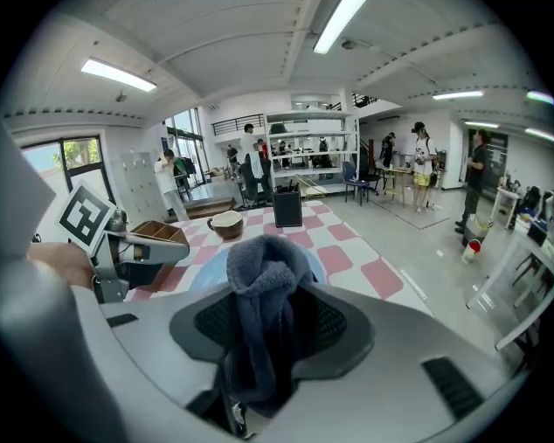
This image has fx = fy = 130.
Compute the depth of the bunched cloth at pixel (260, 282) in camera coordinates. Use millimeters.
~72 mm

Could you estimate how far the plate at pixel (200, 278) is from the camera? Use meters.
~0.238 m

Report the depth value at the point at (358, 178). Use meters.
~2.609 m

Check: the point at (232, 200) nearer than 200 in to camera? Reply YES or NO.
YES

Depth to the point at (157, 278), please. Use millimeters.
~246 mm

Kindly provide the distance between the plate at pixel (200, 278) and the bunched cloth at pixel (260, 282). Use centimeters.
~23.6 cm

